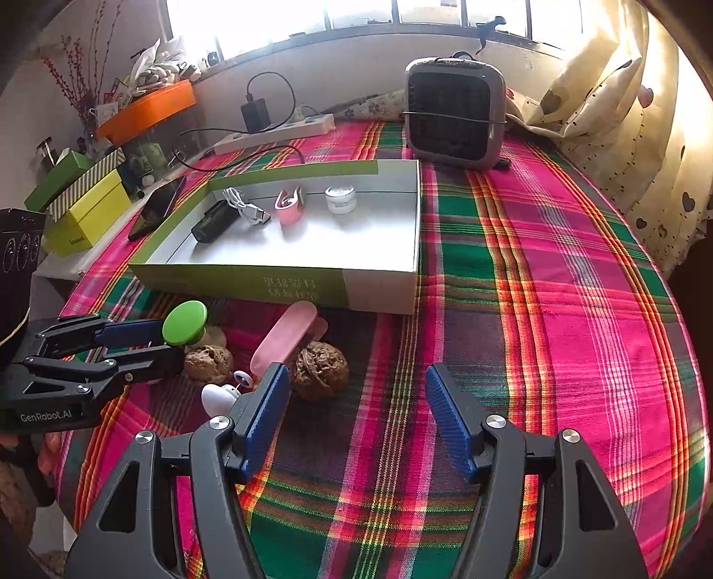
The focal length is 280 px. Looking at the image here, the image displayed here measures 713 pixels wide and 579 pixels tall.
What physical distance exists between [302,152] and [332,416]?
374mm

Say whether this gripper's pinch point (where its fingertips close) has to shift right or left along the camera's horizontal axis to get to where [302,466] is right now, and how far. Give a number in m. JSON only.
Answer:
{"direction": "left", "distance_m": 0.026}

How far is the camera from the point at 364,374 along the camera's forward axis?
0.460 ft

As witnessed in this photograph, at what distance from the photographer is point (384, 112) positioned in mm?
434

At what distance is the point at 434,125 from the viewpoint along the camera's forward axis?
25.4cm

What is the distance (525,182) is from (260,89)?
58.3 cm

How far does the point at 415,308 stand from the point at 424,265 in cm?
3.8

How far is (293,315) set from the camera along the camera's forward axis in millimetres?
142

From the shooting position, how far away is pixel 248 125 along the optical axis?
1.457 feet

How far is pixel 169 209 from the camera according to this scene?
313 mm

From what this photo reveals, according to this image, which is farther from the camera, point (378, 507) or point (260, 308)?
point (260, 308)

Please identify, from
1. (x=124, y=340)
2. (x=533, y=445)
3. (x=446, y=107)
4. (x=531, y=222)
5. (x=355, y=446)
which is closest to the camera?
(x=533, y=445)

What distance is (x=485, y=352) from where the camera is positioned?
13.7 cm

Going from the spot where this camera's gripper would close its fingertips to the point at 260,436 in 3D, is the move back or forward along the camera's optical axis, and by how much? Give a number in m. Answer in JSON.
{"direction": "back", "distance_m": 0.051}

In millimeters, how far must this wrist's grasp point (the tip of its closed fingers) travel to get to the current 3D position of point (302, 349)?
30

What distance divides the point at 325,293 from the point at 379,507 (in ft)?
0.384

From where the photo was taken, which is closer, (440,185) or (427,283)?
(427,283)

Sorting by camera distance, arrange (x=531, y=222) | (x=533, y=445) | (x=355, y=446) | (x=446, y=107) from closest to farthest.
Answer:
(x=533, y=445) < (x=355, y=446) < (x=531, y=222) < (x=446, y=107)

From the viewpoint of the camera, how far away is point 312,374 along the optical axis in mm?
119

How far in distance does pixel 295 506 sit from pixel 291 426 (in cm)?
4.2

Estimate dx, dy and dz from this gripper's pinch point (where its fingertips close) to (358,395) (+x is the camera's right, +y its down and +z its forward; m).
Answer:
(0.001, 0.012, 0.004)

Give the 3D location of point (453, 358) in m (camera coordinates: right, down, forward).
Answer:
(0.053, 0.032, 0.138)

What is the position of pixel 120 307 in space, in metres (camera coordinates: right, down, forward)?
(-0.240, 0.009, 0.206)

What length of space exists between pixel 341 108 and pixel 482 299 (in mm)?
523

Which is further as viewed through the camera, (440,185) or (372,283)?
(440,185)

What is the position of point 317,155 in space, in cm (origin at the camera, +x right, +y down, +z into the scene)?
(-5.3, -20.6, 35.3)

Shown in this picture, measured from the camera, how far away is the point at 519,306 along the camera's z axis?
0.152m
